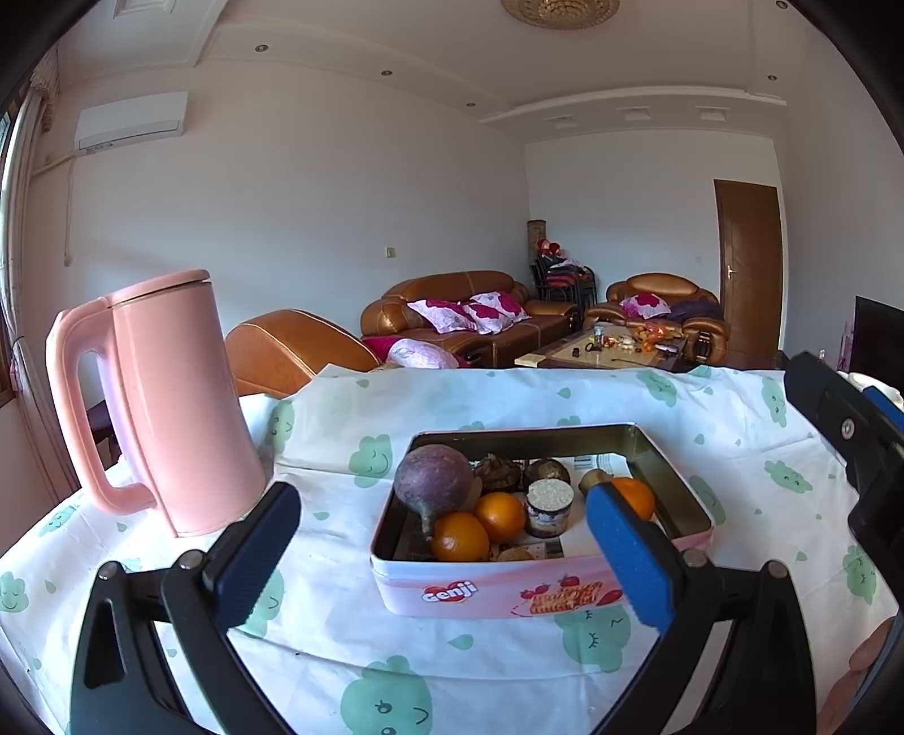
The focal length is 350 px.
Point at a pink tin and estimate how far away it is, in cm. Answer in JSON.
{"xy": [509, 588], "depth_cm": 15.5}
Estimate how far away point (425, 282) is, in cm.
287.3
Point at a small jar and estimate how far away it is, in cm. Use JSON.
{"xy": [550, 506], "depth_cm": 21.3}
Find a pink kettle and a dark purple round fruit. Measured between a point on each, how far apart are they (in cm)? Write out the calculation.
Pink kettle: pixel (164, 396), depth ≈ 20.6 cm
Dark purple round fruit: pixel (433, 481), depth ≈ 19.9 cm
Gap in the image plane ≈ 21.6 cm
Depth gap = 20.6 - 19.9 = 0.7 cm
Straight-line distance = √(gap in the image plane² + depth gap²) = √(21.6² + 0.7²) = 21.6 cm
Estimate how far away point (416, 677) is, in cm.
12.9
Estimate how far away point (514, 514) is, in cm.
21.5
